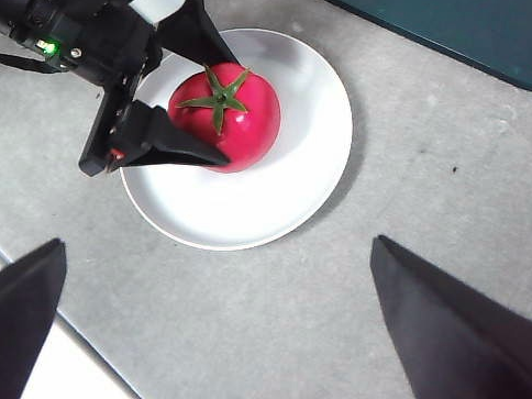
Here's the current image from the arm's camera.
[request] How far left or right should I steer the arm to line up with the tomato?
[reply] 4 mm right
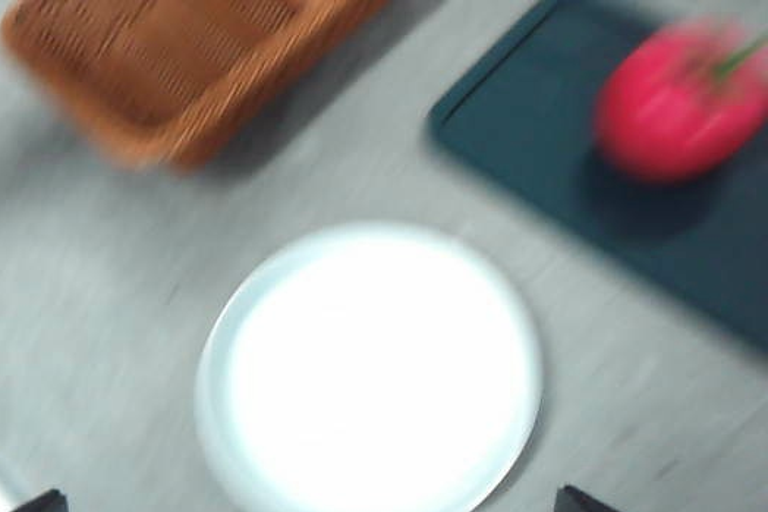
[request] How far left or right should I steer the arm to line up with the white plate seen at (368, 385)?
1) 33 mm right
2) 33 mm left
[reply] 1
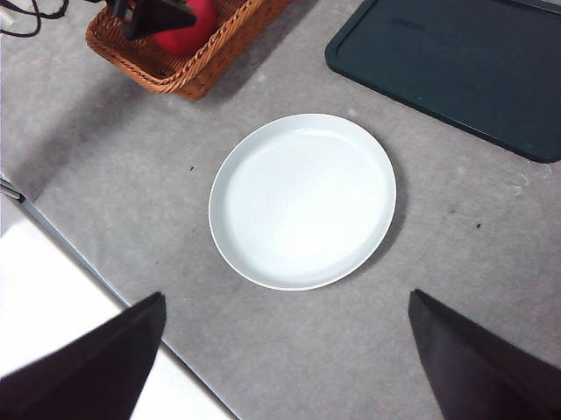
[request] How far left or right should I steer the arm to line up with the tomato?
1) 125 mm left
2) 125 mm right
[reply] 1
